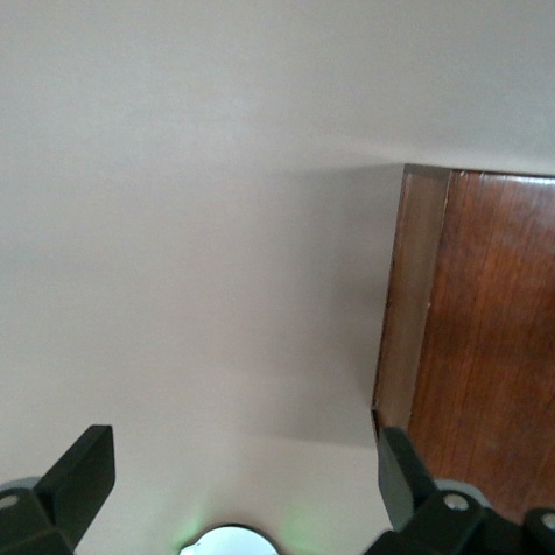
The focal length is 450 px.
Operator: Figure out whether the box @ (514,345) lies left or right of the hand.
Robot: Going by the photo, right.
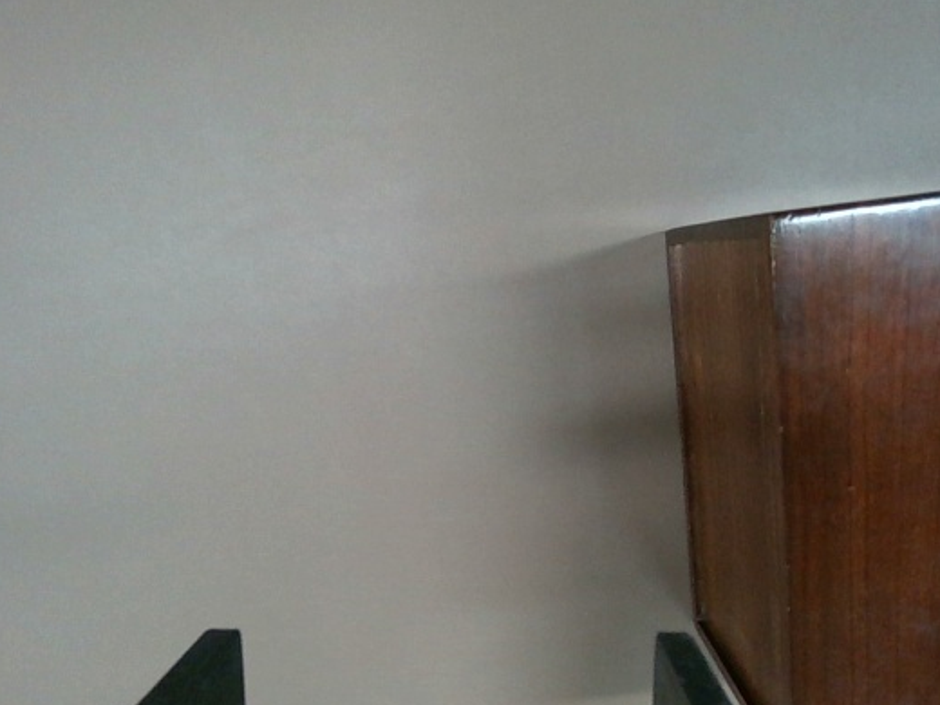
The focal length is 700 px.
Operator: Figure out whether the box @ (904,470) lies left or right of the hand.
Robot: Going by the photo, right.
